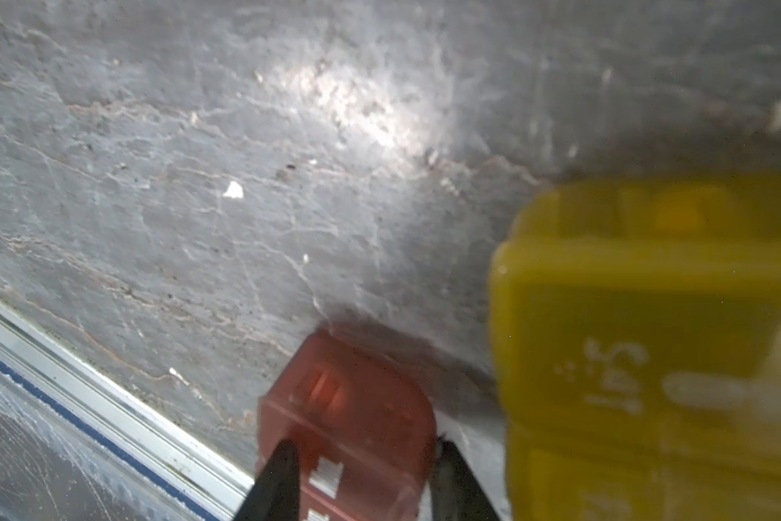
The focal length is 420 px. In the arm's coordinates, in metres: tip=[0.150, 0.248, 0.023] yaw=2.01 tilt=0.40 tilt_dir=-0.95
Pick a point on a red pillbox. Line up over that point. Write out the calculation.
Red pillbox: pixel (351, 426)
Where the gripper would land: (374, 457)
Gap right in the picture ≈ -0.006 m
Gap up in the picture ≈ 0.006 m
Picture right, in the arm's axes = (cos(yaw), sin(yaw)) = (cos(2.01), sin(2.01)) = (-0.425, 0.905)
Picture up, in the arm's axes = (-sin(yaw), cos(yaw)) = (-0.905, -0.425)
Move = gap right · picture right + gap up · picture up = -0.006 · (-0.425, 0.905) + 0.006 · (-0.905, -0.425) = (-0.003, -0.008) m
New position = tip + move = (0.150, 0.248) + (-0.003, -0.008) = (0.147, 0.240) m
Length of the move = √((-0.003)² + (-0.008)²) = 0.009 m
Lined up before the move (within 0.02 m)? 0.009 < 0.02, so yes
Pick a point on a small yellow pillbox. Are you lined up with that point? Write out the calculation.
Small yellow pillbox: pixel (701, 376)
Where the gripper would land: (374, 457)
Gap right in the picture ≈ 0.043 m
Gap up in the picture ≈ 0.054 m
Picture right, in the arm's axes = (cos(yaw), sin(yaw)) = (cos(2.01), sin(2.01)) = (-0.425, 0.905)
Picture up, in the arm's axes = (-sin(yaw), cos(yaw)) = (-0.905, -0.425)
Move = gap right · picture right + gap up · picture up = 0.043 · (-0.425, 0.905) + 0.054 · (-0.905, -0.425) = (-0.067, 0.016) m
New position = tip + move = (0.150, 0.248) + (-0.067, 0.016) = (0.083, 0.264) m
Length of the move = √((-0.067)² + 0.016²) = 0.069 m
Lined up (within 0.02 m)? 0.069 ≥ 0.02, so no
